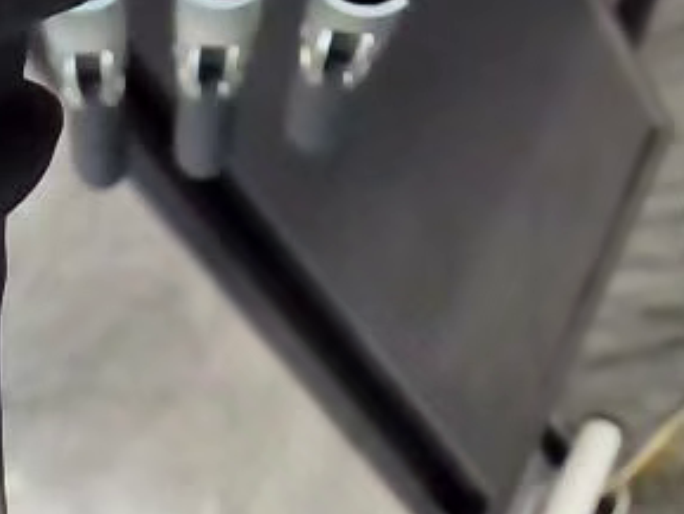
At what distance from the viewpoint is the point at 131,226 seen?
0.289 metres

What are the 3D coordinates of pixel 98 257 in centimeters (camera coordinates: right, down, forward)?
(-9.8, 0.0, 27.7)

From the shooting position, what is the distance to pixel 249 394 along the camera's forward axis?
1.053 ft

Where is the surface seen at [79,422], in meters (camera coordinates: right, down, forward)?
(-0.101, 0.064, 0.265)

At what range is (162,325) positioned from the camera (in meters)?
0.294

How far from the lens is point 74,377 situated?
0.871 ft

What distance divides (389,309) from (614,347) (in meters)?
0.774

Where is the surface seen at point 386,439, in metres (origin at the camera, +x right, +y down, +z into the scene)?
(0.021, 0.091, 0.372)

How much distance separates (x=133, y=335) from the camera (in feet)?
0.935

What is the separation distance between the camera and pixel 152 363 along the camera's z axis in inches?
11.40

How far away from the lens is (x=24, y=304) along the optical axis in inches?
10.00

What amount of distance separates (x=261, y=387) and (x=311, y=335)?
0.123 ft

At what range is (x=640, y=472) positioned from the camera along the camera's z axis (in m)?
1.239

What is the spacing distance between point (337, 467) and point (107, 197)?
17.0cm

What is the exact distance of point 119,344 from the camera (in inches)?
11.03
